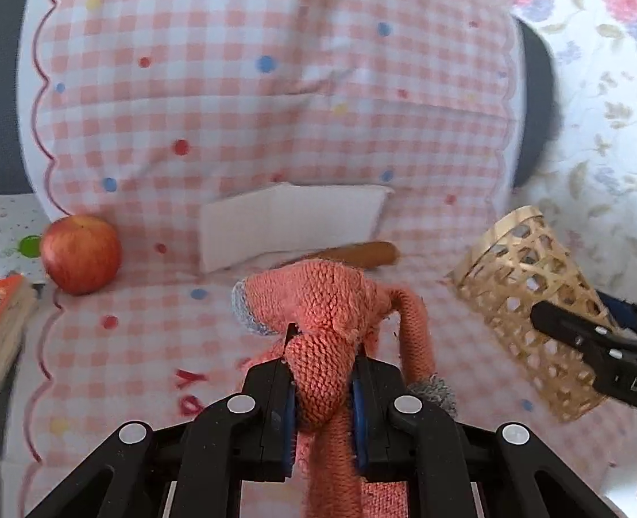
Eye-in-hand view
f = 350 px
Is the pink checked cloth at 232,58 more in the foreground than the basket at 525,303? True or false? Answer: False
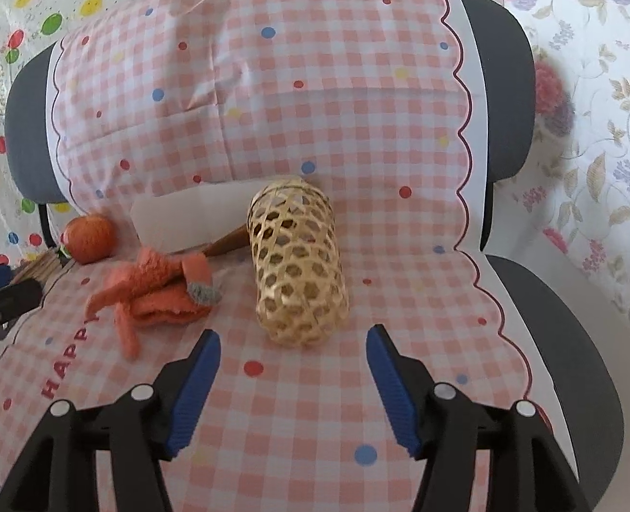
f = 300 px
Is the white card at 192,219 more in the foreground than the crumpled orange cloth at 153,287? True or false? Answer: False
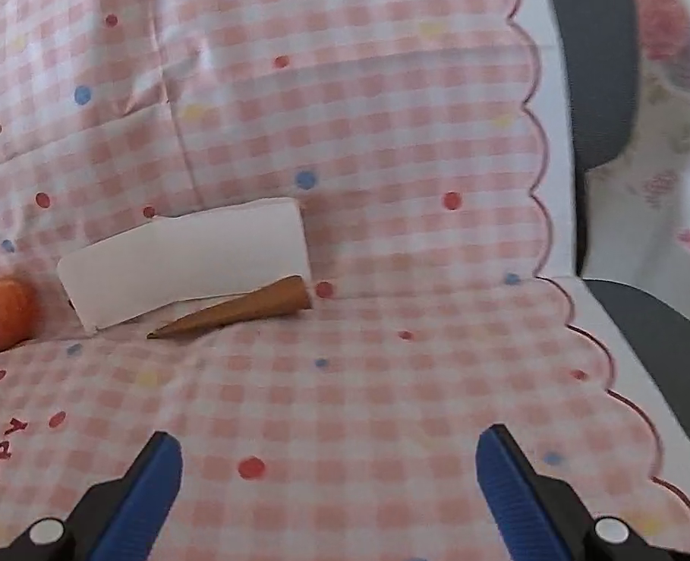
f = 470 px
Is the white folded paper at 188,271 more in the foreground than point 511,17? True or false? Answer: False
